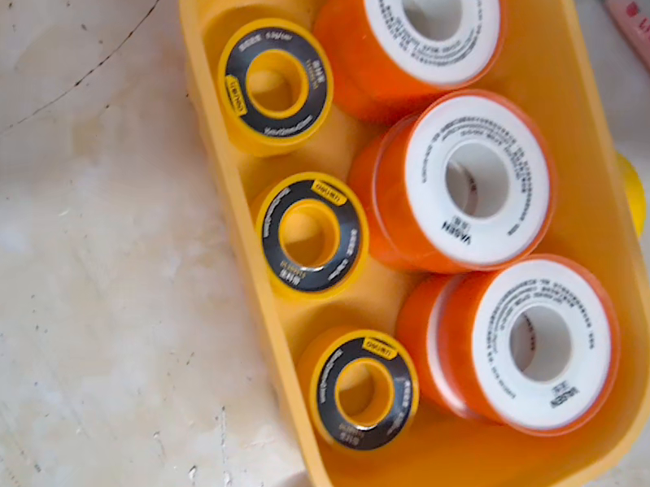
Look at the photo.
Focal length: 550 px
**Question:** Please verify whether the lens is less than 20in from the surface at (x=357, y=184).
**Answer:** Yes.

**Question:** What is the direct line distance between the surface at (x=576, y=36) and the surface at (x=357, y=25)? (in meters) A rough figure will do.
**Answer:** 0.09m.

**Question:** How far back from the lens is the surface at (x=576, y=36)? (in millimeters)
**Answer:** 253mm.

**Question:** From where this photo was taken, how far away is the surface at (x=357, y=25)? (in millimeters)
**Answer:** 232mm.

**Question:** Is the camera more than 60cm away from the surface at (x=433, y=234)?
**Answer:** No.

